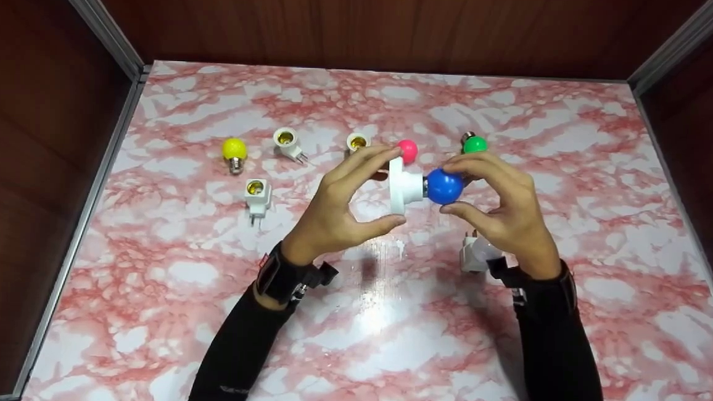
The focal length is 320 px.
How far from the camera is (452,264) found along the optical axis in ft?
1.868

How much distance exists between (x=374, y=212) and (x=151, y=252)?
0.401 meters

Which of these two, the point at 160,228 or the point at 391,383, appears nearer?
the point at 391,383

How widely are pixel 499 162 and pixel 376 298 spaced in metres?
0.297

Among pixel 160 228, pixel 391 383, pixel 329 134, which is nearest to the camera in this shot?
pixel 391 383

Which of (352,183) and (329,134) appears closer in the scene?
(352,183)

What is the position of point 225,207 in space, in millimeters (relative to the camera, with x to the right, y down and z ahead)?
(-246, 14, 603)

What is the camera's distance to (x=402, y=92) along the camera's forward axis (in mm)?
735

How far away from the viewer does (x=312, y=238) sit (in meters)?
0.373

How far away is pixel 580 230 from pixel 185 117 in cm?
81.7

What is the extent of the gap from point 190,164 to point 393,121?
1.390 feet

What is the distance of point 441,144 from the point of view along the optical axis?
681 millimetres

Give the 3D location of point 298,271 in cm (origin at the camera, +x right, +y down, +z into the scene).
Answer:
(-6.9, 8.5, 38.2)

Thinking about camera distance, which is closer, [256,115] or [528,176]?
[528,176]

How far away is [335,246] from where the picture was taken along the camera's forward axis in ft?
1.216

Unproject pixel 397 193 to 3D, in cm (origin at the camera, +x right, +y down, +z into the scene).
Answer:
(4.6, -0.8, 36.2)

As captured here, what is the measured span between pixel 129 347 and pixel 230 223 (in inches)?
9.62

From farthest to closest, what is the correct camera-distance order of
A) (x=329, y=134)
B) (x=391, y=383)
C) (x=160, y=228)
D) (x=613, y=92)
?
(x=613, y=92) → (x=329, y=134) → (x=160, y=228) → (x=391, y=383)

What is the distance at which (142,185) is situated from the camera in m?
0.614

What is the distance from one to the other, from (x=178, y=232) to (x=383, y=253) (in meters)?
0.371

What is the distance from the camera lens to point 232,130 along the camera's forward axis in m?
0.673

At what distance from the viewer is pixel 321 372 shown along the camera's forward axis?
0.491 meters

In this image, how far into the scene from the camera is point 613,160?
680 mm
